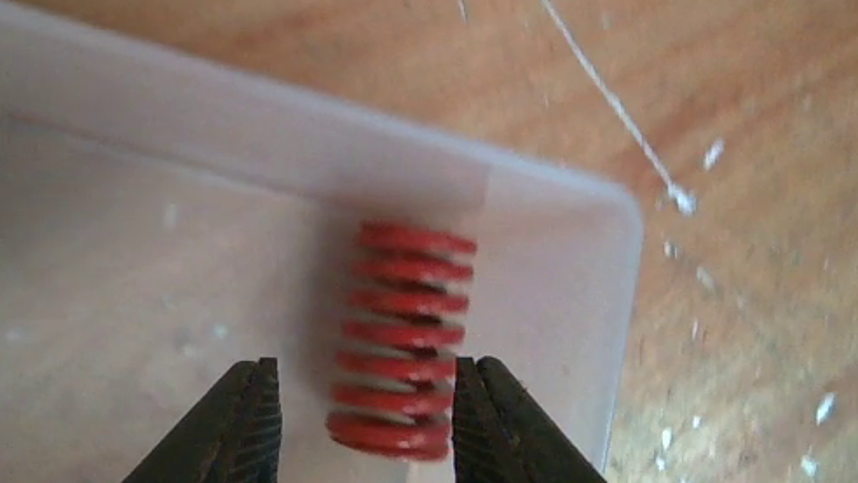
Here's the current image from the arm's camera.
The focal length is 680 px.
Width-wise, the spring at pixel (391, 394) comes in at 3 cm.
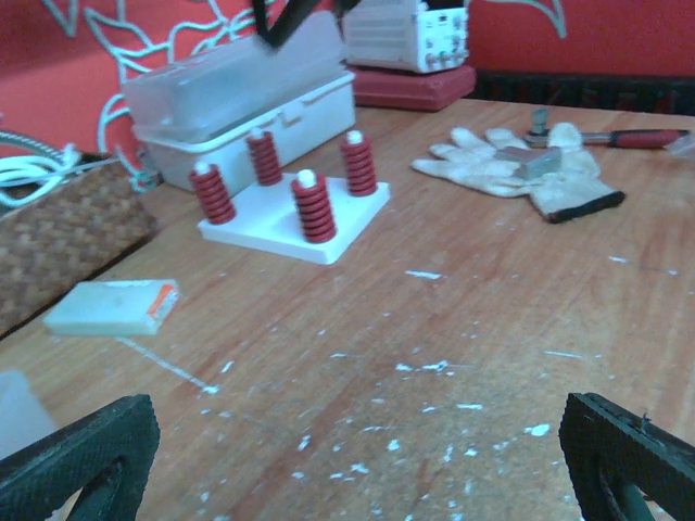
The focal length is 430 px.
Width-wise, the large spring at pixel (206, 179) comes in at 3 cm.
